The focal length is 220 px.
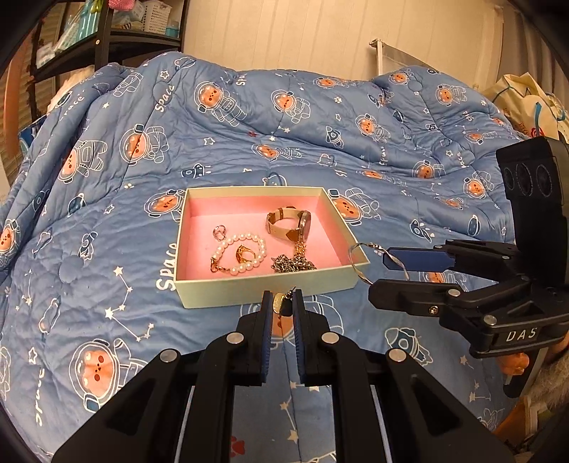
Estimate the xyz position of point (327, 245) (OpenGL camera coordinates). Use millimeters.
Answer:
(61, -8, -300)

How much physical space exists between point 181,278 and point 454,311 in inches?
8.51

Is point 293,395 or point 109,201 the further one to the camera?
point 109,201

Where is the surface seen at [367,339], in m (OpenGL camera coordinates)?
(0.088, -0.104, -0.200)

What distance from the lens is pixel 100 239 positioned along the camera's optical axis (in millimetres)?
229

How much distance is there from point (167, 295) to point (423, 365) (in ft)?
0.95

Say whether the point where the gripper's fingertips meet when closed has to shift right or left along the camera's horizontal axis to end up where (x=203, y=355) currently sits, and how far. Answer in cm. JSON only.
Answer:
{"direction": "left", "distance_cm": 2.9}

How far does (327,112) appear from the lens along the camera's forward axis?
1.630 feet

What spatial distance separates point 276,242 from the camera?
0.29 metres

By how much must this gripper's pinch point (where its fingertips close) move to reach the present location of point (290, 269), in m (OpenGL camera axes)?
(0.008, 0.000, -0.125)

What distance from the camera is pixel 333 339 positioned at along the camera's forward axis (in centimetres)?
7.7

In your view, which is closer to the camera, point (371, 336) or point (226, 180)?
point (371, 336)

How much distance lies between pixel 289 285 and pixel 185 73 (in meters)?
0.47

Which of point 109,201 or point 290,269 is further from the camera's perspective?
point 109,201

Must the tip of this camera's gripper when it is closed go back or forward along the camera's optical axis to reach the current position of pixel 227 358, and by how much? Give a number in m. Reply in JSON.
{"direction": "back", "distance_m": 0.064}

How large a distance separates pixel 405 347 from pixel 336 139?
49.2 cm

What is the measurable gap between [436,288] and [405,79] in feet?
2.72

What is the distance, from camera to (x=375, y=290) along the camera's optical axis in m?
0.11

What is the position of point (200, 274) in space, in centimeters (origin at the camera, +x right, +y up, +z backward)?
(-9.3, -3.9, -23.0)

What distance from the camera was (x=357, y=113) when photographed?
21.10 inches

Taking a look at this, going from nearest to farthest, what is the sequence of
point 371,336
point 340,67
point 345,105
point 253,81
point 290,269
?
point 371,336, point 290,269, point 253,81, point 345,105, point 340,67

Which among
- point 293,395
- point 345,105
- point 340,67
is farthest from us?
point 340,67

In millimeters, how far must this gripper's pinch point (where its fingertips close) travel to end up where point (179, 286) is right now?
99

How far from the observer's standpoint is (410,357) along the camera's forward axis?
2.42 inches

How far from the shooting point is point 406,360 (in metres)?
0.06

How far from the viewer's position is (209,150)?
41.7 cm

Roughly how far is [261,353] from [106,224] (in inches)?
12.63
